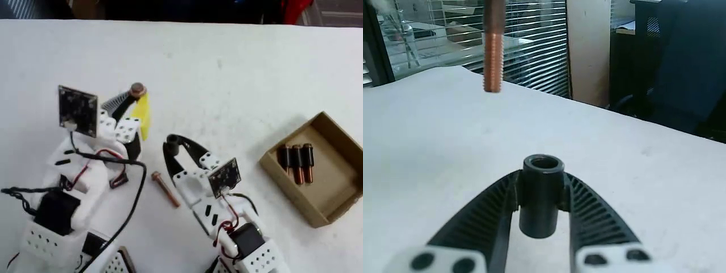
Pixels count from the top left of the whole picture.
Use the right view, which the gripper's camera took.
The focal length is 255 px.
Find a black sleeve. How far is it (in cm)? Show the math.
Position in the image: (541, 196)
Edge pixels: (543, 155), (543, 238)
Apparent size = 238 - 155 = 83 px
Physical size ≈ 4.2 cm
Depth = focal length * physical size / apparent size = 255 * 4.2 / 83 = 12.9 cm
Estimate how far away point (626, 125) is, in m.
0.434
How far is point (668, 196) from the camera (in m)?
0.294
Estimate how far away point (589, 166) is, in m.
0.339
